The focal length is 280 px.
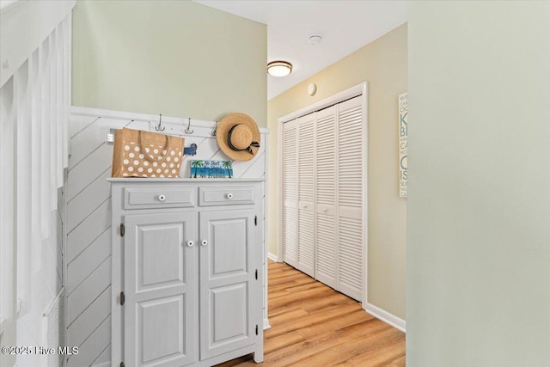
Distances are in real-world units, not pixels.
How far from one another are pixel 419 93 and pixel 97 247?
6.70 feet

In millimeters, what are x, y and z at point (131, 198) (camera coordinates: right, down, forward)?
(-785, 85, 1546)

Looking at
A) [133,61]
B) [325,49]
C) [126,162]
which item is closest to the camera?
[126,162]

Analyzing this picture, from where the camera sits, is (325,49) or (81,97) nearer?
(81,97)

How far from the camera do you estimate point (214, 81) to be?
2299mm

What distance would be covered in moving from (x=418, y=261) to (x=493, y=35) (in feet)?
1.29

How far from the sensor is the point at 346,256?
10.3 ft

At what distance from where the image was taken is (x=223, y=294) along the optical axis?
179 centimetres

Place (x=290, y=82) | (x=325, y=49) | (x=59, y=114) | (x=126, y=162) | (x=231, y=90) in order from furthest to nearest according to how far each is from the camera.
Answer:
(x=290, y=82)
(x=325, y=49)
(x=231, y=90)
(x=126, y=162)
(x=59, y=114)

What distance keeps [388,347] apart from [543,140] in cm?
226

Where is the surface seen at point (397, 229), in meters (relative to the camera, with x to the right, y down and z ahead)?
(1.09, 0.41, 2.50)

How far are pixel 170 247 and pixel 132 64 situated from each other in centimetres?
133

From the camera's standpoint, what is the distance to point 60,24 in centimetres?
131

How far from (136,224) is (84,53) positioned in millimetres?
1215

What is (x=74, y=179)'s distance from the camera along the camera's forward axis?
181cm

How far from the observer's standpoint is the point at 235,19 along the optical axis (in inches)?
94.0

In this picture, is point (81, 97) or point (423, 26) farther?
point (81, 97)

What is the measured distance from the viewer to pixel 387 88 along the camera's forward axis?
259 cm

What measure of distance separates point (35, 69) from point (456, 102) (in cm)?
128

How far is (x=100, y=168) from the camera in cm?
188

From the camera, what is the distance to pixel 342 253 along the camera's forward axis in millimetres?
3205

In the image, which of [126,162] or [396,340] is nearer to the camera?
[126,162]

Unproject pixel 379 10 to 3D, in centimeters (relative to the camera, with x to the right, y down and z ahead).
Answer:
(85, -140, 229)
